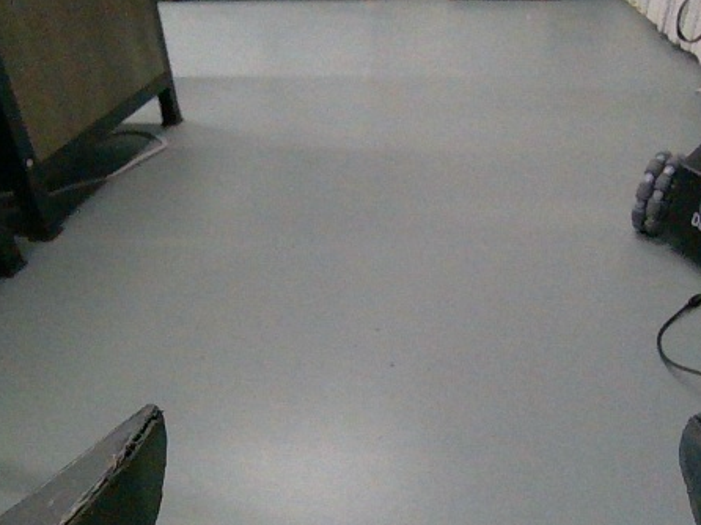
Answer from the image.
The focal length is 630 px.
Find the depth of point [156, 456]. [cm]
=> 9.4 cm.
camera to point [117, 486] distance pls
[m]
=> 0.081 m.
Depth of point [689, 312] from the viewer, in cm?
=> 95.6 cm.
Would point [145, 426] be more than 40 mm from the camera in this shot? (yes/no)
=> Yes.
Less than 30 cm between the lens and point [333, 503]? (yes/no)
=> No.
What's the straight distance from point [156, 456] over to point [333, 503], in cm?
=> 64.2 cm.
